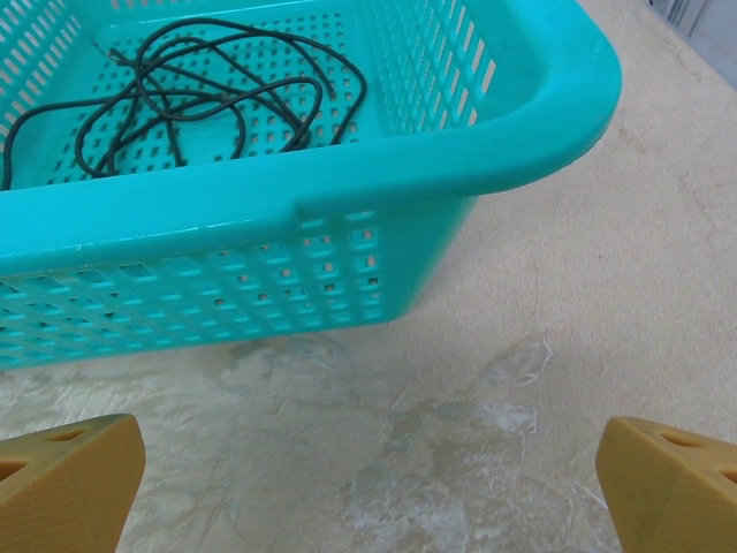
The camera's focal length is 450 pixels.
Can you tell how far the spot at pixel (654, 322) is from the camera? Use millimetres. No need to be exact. ~168 mm.
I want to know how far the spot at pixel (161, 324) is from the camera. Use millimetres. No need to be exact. ~140 mm.
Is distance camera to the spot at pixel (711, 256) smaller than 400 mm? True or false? True.
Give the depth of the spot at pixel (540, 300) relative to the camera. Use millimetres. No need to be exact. ~177 mm.
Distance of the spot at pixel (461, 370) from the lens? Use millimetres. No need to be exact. ~162 mm.
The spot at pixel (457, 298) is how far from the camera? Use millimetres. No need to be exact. ~180 mm.
